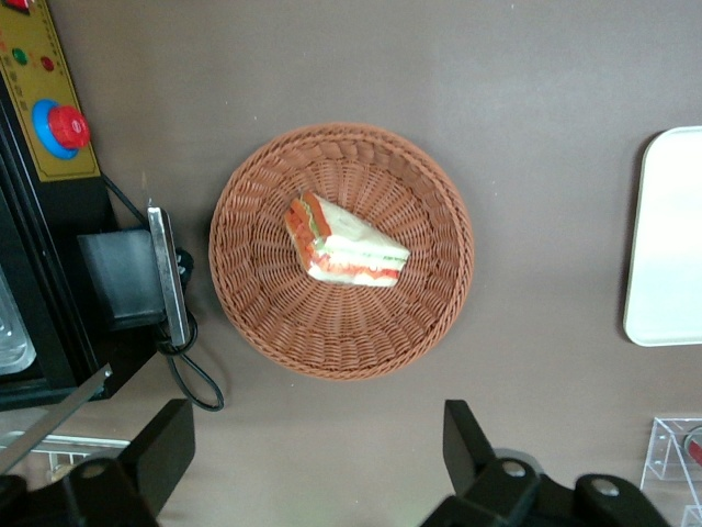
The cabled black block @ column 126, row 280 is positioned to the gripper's left.
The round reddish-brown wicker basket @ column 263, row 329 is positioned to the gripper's left.
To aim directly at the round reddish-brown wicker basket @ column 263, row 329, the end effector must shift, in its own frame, down.
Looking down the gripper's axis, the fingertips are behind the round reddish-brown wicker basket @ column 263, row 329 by 34.7 cm.
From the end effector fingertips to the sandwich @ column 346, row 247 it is 24.9 cm.
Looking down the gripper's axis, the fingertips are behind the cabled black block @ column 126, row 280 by 31.5 cm.
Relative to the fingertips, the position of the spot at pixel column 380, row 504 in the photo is lower.
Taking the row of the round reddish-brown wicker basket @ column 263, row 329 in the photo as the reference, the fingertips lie below it.
